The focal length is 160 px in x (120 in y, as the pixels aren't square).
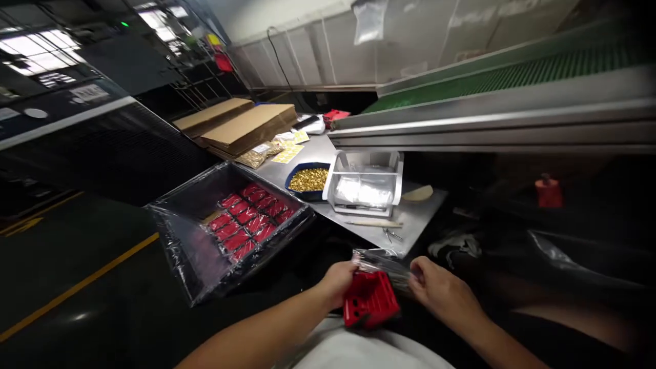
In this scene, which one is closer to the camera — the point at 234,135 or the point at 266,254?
the point at 266,254

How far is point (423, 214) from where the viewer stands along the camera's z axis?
0.442 meters

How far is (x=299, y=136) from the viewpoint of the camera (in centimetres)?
85.1

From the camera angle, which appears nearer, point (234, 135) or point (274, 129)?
point (234, 135)

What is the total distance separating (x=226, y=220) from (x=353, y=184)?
0.582 meters

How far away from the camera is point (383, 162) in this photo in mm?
561

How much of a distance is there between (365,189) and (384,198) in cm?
6.8

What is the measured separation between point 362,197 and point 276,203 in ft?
1.268

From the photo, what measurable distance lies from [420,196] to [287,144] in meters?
0.699

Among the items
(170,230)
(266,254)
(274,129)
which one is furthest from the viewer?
(274,129)

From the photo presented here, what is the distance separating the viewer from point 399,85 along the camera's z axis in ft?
1.883

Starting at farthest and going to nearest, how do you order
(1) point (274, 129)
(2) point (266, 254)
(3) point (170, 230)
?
(1) point (274, 129)
(3) point (170, 230)
(2) point (266, 254)

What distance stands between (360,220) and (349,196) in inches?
3.92

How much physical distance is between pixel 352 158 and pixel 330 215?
0.275m

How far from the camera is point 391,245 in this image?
39.8cm

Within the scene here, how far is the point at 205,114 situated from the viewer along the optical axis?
1.140 meters

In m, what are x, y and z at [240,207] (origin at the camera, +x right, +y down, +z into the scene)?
(-0.387, 0.142, 0.720)

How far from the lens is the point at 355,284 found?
0.986 ft

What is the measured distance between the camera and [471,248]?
0.654 metres

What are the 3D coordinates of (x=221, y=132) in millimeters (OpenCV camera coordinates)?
(-564, -371, 861)

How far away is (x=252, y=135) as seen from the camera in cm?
80.7

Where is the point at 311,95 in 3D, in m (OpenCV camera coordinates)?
(-0.097, -0.842, 1.140)
